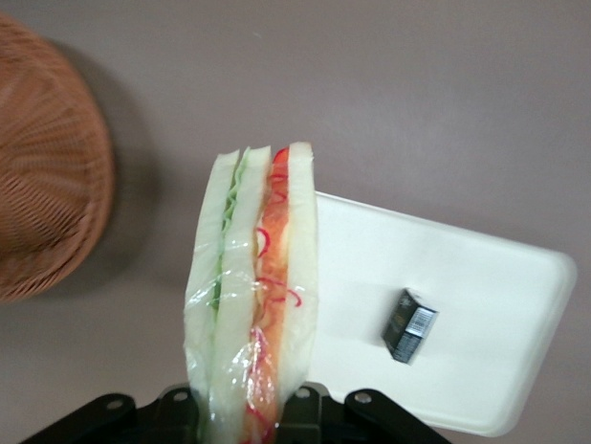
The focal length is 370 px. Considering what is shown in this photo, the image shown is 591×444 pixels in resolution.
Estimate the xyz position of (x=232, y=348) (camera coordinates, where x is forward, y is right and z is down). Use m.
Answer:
(0.106, -0.018, 0.037)

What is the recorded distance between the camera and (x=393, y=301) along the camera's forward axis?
17.98 inches

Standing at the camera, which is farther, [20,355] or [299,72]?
[20,355]

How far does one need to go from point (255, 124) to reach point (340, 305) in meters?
0.24

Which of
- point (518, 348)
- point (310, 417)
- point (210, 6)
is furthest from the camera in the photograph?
point (518, 348)

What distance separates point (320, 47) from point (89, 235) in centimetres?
31.7

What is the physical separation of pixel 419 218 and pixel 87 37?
0.42 m

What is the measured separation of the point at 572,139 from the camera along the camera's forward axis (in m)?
0.43

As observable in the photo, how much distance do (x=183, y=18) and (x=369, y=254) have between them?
0.34 m

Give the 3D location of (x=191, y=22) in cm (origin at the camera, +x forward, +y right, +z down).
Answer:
(40.2, -11.2, -21.5)

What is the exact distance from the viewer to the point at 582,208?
1.445 feet

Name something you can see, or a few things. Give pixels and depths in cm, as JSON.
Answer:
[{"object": "small black box", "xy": [410, 325], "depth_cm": 40.1}, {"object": "reddish-brown woven basket", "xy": [39, 212], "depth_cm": 41.3}, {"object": "cream tray", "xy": [491, 309], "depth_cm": 46.1}, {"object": "sandwich", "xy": [250, 299], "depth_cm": 11.2}]

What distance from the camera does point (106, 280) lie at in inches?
17.61

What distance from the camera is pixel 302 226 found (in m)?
0.12

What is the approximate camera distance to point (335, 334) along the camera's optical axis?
46.1 centimetres

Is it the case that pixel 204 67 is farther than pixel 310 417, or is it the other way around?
pixel 204 67

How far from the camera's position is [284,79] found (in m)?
0.41

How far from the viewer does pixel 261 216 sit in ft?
0.41
